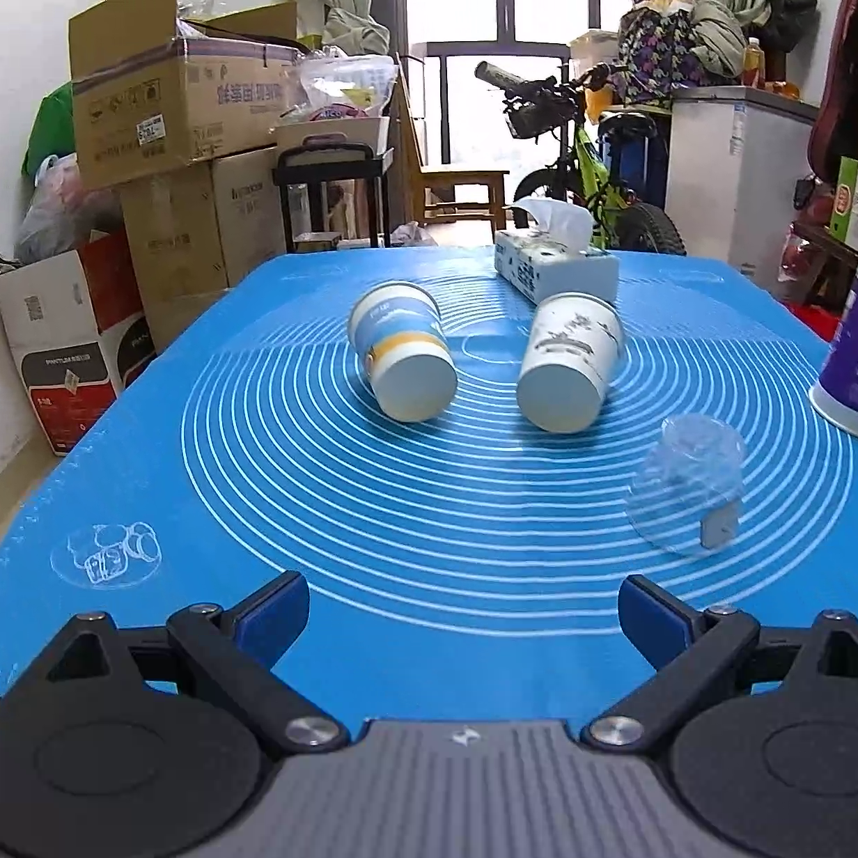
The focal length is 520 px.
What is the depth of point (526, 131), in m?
1.376
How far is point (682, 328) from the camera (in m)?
0.459
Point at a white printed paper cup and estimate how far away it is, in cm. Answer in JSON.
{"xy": [576, 340], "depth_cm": 30.1}
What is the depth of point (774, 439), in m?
0.311
